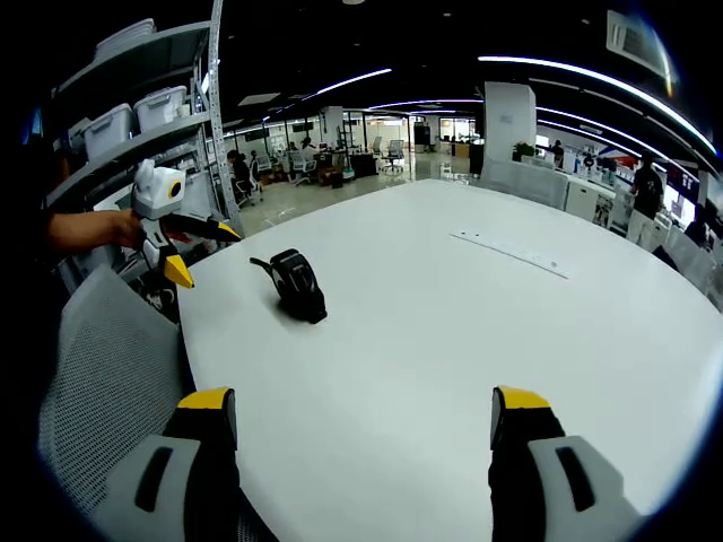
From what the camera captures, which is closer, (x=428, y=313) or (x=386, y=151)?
(x=428, y=313)

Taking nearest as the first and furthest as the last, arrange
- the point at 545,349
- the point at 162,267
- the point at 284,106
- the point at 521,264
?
1. the point at 162,267
2. the point at 545,349
3. the point at 521,264
4. the point at 284,106

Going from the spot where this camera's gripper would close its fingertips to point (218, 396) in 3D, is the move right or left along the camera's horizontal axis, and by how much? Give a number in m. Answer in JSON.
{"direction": "left", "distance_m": 0.071}

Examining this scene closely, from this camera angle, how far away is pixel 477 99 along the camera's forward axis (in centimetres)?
414.1

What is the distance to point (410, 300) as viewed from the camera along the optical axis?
13.73 inches

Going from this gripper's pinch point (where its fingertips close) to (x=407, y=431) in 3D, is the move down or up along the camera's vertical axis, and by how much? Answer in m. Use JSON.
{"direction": "down", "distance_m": 0.081}

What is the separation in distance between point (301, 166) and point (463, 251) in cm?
498.4

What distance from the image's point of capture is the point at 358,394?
0.228 m

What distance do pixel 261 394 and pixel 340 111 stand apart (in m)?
6.587

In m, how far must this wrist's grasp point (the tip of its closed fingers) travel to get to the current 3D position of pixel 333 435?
0.113

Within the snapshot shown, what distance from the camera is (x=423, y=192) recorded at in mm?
888

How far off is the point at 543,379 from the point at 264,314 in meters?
0.397

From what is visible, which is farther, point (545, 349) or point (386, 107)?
point (386, 107)

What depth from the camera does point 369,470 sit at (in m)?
0.158

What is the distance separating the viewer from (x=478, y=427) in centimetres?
17.9

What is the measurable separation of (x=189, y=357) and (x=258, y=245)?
36.4 cm

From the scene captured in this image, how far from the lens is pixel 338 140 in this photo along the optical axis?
4.967m

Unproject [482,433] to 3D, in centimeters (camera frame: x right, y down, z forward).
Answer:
(11.2, 14.7, 17.3)

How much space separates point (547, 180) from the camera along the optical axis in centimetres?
75.2

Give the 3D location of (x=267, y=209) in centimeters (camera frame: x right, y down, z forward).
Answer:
(-162.4, -114.7, 358.2)

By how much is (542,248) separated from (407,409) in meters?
0.495

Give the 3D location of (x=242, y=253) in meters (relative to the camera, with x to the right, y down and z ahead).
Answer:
(-0.311, -0.064, 0.543)

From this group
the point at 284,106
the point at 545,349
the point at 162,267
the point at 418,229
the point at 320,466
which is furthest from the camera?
the point at 284,106

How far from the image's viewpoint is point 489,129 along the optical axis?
385.4 cm

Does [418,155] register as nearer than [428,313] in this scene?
No

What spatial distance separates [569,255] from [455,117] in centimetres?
622.3

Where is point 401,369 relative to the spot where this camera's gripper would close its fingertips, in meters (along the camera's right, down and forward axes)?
(0.036, 0.039, 0.125)
